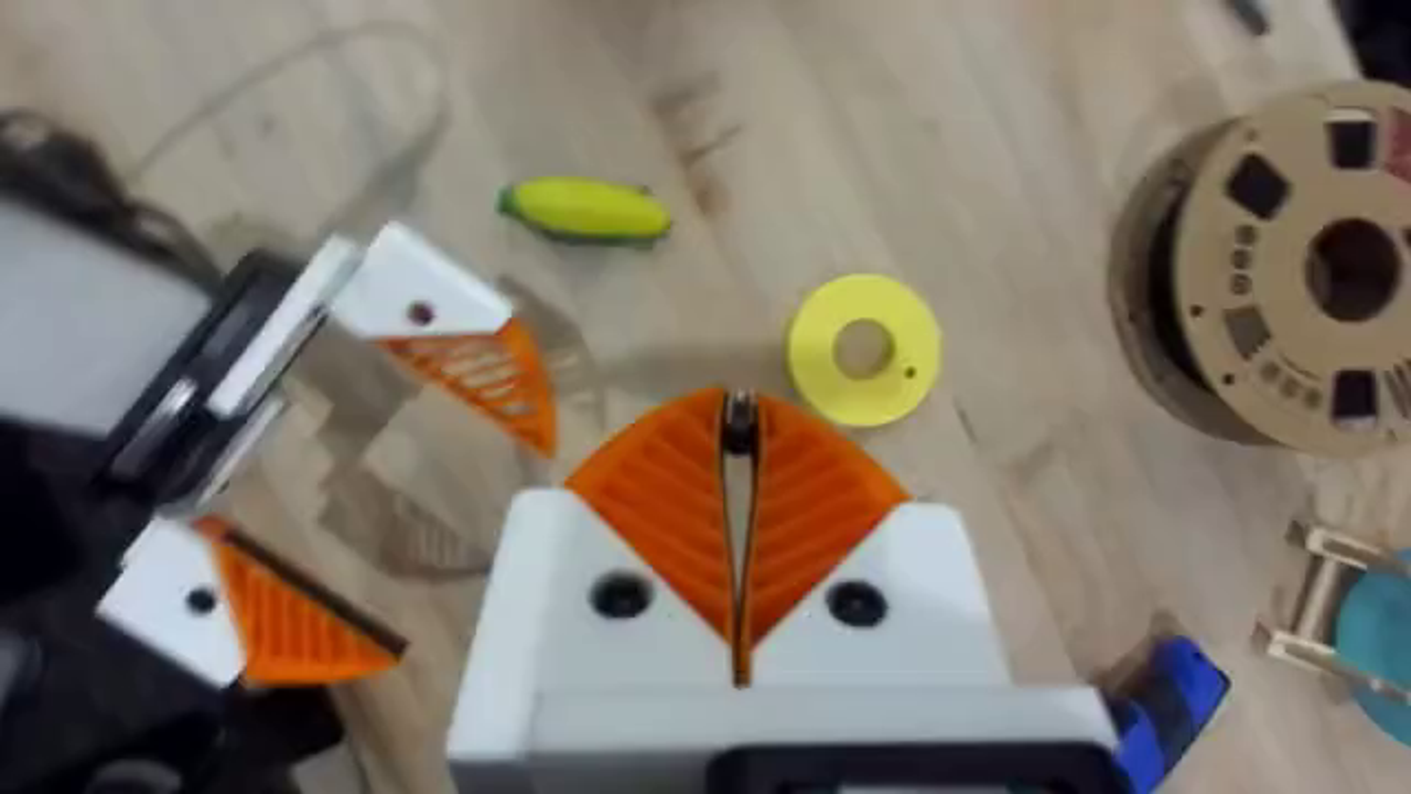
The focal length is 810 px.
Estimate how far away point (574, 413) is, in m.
0.469
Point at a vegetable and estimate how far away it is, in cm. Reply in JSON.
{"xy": [585, 210], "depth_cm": 43.3}
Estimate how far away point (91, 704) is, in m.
1.305
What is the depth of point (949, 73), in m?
0.479
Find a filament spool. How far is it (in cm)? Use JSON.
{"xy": [1299, 263], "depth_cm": 43.0}
